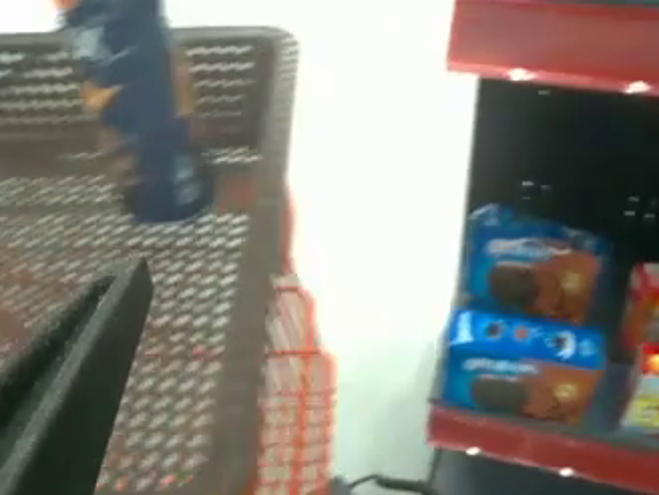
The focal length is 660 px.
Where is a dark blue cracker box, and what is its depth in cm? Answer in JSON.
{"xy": [525, 363], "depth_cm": 56.1}
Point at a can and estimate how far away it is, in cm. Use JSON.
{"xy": [127, 65], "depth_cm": 33.2}
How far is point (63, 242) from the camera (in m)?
0.411
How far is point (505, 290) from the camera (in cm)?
68.1
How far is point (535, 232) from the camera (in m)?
0.653
